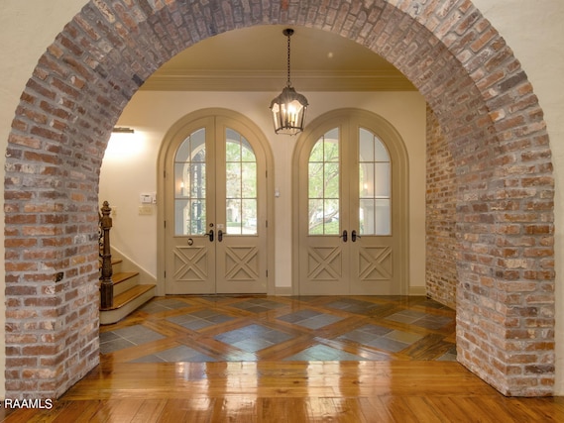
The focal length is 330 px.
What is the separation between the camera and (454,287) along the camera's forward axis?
4.29m

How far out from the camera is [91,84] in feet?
7.28

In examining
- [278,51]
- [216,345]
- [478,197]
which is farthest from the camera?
[278,51]

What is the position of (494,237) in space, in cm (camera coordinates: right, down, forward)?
(143, 17, 226)

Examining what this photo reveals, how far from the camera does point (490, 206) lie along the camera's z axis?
230 centimetres

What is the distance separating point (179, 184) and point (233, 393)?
3450 mm

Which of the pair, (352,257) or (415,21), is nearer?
(415,21)

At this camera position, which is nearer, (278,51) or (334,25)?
(334,25)

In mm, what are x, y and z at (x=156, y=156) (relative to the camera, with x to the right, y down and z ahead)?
(-1872, -825, 4961)

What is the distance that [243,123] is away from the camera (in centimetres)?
498

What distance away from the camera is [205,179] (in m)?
5.01

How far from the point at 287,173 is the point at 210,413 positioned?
11.4 feet

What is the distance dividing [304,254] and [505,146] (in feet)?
10.4

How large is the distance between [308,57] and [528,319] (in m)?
3.76

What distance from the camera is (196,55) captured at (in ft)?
14.3

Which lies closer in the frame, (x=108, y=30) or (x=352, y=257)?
(x=108, y=30)

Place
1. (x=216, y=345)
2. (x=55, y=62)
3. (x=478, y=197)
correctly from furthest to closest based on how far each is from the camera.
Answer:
1. (x=216, y=345)
2. (x=478, y=197)
3. (x=55, y=62)

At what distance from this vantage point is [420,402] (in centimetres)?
212

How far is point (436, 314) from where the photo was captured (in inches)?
159

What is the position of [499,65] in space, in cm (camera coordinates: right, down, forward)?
(138, -93, 213)

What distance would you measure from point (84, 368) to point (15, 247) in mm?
1018

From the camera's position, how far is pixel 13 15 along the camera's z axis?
2110 mm

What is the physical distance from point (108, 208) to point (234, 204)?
171 cm
